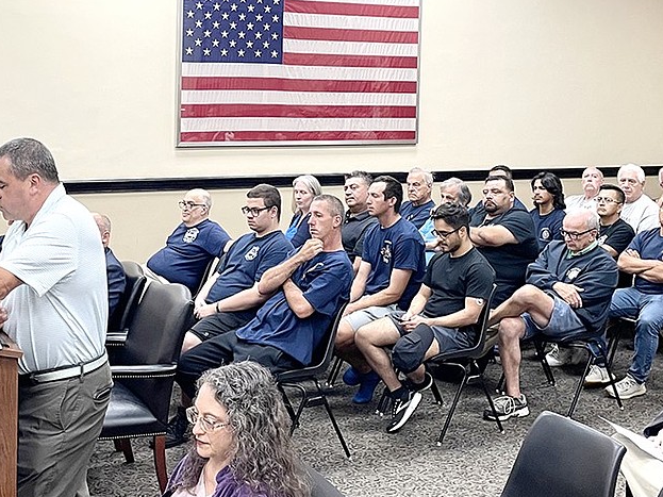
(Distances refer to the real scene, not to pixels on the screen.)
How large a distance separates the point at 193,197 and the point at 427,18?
11.1ft

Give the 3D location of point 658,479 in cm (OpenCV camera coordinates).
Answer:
(97, 69, 342)

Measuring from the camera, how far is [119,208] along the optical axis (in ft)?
26.7

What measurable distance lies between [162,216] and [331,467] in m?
3.63

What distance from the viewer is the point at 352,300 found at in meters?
6.34

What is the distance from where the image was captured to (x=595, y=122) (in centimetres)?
1018

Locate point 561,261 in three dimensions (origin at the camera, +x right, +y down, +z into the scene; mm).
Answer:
(1304, 73, 6538)

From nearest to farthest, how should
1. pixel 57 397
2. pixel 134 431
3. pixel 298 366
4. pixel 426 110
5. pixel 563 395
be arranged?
pixel 57 397 < pixel 134 431 < pixel 298 366 < pixel 563 395 < pixel 426 110

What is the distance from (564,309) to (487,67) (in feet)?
12.7

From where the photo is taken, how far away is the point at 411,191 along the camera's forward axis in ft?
25.7

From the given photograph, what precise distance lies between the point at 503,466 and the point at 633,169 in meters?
4.01

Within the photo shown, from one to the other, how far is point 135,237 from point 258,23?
71.6 inches

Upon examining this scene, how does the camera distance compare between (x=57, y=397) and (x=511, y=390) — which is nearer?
(x=57, y=397)

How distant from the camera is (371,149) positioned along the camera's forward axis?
911 centimetres

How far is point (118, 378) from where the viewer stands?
4.57 metres

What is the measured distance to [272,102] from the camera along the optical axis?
8633mm

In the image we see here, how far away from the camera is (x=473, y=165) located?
958 centimetres

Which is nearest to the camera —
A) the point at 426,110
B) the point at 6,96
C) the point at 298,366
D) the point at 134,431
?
the point at 134,431

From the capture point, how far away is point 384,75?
9073 mm

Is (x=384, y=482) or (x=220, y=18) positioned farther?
(x=220, y=18)

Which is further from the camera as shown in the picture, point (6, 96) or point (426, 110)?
point (426, 110)

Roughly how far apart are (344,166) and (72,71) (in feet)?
7.41

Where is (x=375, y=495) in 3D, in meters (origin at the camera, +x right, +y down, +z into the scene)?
(0.18, 1.03, 4.76)
